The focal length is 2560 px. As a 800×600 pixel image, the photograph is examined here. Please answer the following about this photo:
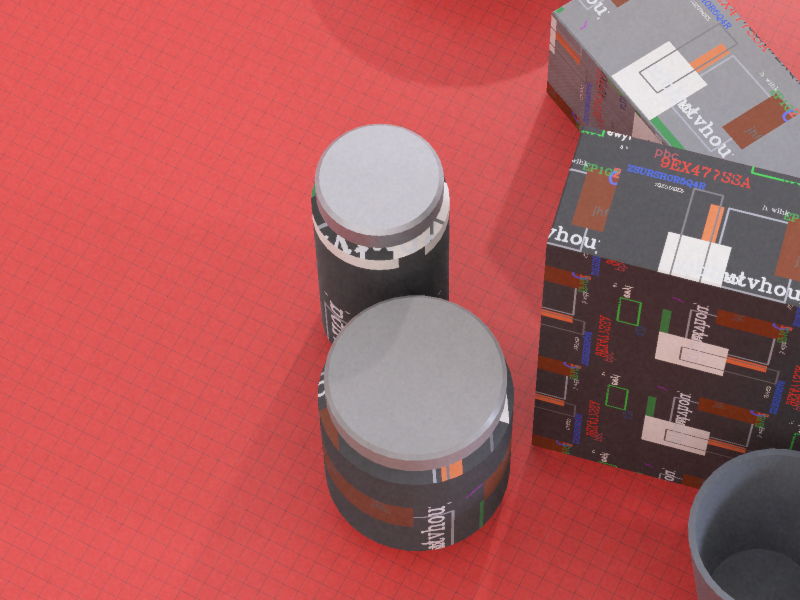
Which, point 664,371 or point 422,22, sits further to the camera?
point 422,22

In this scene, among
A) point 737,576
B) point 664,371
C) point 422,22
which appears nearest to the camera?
point 664,371

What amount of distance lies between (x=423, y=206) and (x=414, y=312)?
48mm

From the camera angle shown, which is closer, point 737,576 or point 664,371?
point 664,371

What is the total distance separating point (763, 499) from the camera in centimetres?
113.2

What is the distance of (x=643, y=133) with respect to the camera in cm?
120.2

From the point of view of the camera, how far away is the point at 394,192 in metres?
1.104

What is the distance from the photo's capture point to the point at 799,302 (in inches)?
39.62

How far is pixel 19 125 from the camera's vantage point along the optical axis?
1281 millimetres

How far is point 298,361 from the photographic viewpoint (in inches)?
47.97

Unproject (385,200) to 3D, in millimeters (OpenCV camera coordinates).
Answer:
(-6, -43, 1103)

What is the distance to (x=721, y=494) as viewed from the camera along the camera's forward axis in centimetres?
111.3

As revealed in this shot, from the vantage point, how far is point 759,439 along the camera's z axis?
1.120 meters

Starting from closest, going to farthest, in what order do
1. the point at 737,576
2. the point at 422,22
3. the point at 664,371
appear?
the point at 664,371, the point at 737,576, the point at 422,22

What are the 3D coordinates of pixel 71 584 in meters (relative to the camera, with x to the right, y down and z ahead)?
(-0.150, 0.130, 1.168)

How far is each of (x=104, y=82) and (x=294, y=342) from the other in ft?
0.581

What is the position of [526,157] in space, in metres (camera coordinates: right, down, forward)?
(0.063, -0.071, 1.268)

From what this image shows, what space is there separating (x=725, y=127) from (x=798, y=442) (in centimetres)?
16.3

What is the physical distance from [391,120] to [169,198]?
0.118 m

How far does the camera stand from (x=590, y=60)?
1211 millimetres

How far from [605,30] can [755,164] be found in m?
0.099

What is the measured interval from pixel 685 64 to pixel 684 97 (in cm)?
1.8
